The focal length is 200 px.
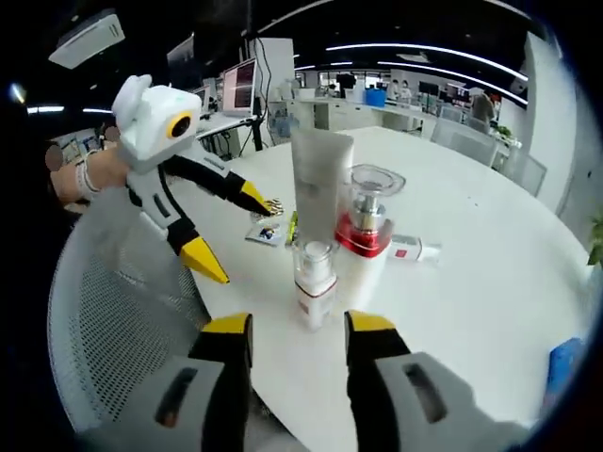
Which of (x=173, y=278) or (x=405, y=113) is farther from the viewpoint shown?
(x=405, y=113)

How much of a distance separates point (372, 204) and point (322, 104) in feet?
12.956

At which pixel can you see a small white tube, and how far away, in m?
[410,248], 0.248 m

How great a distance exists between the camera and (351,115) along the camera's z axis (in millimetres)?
2430

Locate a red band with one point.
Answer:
[364,244]

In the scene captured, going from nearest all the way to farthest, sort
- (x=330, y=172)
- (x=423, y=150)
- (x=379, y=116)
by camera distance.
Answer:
1. (x=330, y=172)
2. (x=423, y=150)
3. (x=379, y=116)

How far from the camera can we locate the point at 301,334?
19.4cm

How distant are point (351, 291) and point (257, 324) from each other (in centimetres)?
11.9

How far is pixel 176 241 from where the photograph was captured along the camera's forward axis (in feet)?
0.440

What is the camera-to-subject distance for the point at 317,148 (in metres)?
0.133

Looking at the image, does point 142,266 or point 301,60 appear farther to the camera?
point 301,60

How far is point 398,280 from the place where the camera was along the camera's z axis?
0.781ft

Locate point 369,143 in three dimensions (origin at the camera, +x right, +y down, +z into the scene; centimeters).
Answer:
(28.7, -33.2, 72.5)

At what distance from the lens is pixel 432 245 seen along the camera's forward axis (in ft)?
0.820

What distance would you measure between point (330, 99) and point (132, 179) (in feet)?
11.765

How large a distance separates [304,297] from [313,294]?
0.014 metres

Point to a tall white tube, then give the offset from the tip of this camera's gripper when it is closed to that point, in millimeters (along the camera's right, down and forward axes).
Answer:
[320,184], offset (5, -86, 17)

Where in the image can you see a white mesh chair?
[122, 320]

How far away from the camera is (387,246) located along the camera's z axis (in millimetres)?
131

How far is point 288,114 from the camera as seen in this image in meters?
3.410

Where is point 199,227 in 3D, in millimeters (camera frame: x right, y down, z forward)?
(-198, 5, 357)
